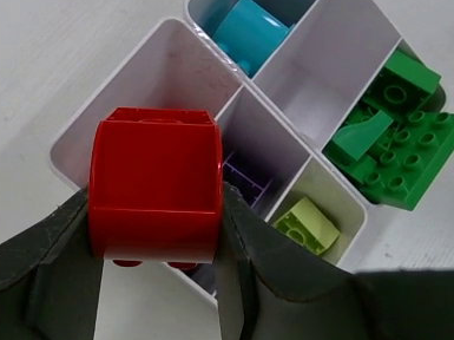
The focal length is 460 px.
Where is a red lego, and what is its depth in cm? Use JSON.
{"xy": [155, 184], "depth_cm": 12.0}
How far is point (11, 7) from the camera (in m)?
0.38
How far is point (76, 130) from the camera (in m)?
0.21
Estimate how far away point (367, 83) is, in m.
0.27
